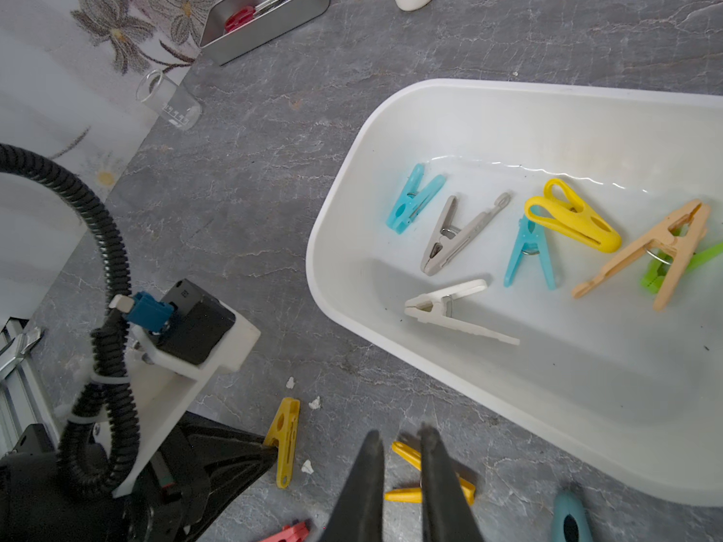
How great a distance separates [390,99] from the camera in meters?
0.228

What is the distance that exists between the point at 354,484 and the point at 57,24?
0.668 meters

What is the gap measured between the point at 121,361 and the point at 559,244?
24.6 centimetres

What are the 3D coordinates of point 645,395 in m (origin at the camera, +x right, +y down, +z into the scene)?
(0.151, 0.062, 0.161)

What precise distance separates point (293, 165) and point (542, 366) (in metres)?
0.293

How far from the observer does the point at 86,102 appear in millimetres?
522

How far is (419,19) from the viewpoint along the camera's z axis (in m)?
0.334

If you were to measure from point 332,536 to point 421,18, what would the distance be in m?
0.402

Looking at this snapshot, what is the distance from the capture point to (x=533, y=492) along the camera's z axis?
177 mm

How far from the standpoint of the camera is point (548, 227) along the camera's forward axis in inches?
7.71

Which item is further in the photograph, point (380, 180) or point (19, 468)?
point (380, 180)

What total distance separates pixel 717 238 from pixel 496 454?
168 millimetres

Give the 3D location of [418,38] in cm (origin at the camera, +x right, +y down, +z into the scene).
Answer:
(5.9, -22.1, 32.6)

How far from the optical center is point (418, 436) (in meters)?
0.216

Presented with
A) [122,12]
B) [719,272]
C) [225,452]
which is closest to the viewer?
[719,272]

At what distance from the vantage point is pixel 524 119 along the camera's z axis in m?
0.196

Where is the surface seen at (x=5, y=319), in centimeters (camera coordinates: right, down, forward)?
(-52.8, 6.7, 55.3)

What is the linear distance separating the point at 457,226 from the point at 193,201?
34.0 cm

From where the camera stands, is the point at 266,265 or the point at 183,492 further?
the point at 266,265

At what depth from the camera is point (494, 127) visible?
8.47 inches

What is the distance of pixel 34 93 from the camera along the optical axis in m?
0.487

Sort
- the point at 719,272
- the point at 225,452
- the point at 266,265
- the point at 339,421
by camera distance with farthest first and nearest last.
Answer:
the point at 266,265 > the point at 339,421 > the point at 225,452 > the point at 719,272

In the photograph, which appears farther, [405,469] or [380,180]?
[380,180]
